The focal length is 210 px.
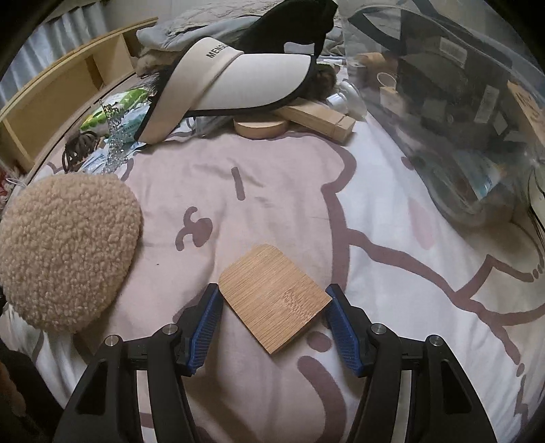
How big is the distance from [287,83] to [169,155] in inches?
6.16

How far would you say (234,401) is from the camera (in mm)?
89

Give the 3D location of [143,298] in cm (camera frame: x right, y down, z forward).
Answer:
(-8.9, 4.3, 11.9)

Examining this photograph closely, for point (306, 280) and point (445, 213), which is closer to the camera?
point (306, 280)

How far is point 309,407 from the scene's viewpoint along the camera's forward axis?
0.085 meters

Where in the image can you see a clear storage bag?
(460, 102)

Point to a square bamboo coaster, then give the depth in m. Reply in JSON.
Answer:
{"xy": [273, 296], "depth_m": 0.105}

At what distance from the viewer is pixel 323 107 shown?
20.2 centimetres

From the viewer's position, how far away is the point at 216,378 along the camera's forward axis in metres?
0.096

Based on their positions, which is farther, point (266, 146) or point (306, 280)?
point (266, 146)

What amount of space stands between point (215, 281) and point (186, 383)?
0.225 feet

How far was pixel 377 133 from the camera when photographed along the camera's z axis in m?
0.204

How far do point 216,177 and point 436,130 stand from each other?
20.4cm

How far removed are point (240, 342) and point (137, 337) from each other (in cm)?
7.0

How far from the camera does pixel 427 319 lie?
0.327 ft

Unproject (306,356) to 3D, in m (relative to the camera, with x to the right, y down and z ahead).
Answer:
(0.017, 0.066, 0.100)

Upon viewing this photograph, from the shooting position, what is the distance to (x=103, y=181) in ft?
0.394

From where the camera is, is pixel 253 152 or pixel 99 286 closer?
pixel 99 286

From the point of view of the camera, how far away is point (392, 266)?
4.80 inches
